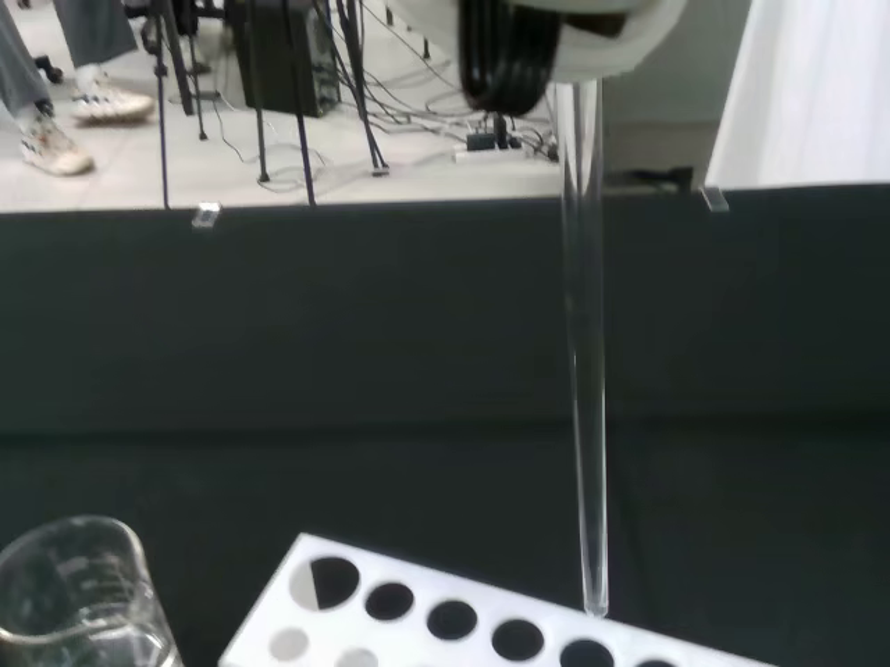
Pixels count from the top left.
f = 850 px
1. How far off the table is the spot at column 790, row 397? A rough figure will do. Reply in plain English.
It's 0 in up.
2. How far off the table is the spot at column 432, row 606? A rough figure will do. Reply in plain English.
It's 3 in up.
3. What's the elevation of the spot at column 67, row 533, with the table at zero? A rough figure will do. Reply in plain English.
It's 4 in up.
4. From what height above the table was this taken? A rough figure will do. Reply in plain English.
The camera is at 16 in.
